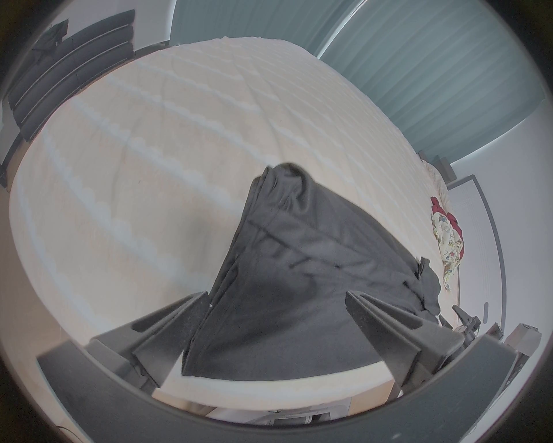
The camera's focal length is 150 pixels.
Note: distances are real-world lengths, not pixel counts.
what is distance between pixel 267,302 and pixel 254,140 18.9 cm
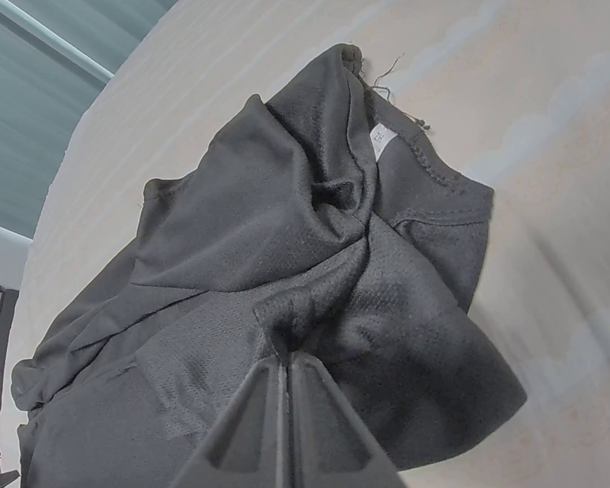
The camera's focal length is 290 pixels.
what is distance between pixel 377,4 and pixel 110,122 64.1 cm
